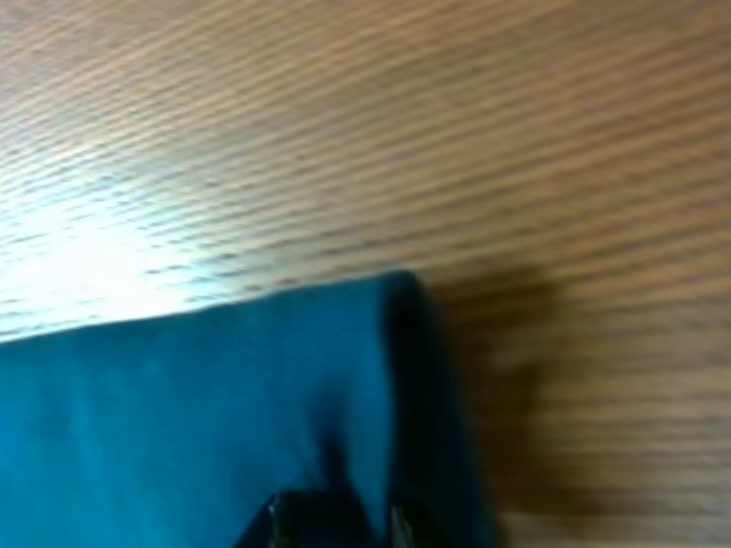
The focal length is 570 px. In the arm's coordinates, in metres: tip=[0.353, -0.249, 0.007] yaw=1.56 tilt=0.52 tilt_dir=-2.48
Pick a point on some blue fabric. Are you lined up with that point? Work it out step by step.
Blue fabric: at (41, 473)
Spot straight below the gripper: (375, 497)
Gap right in the image ≈ -0.089 m
Gap up in the image ≈ -0.007 m, ignoring height (the point only appears above the landing spot because of the viewpoint)
Image right, in the arm's axes = (cos(yaw), sin(yaw)) = (cos(1.56), sin(1.56)) = (0.011, 1.000)
Image up, in the arm's axes = (-sin(yaw), cos(yaw)) = (-1.000, 0.011)
Move = gap right × image right + gap up × image up = -0.089 × (0.011, 1.000) + (-0.007) × (-1.000, 0.011) = (0.006, -0.089) m
New position = tip + move = (0.353, -0.249) + (0.006, -0.089) = (0.359, -0.338) m
Length of the move = √(0.006² + (-0.089)²) = 0.089 m
Lined up (within 0.02 m)? 0.089 ≥ 0.02, so no
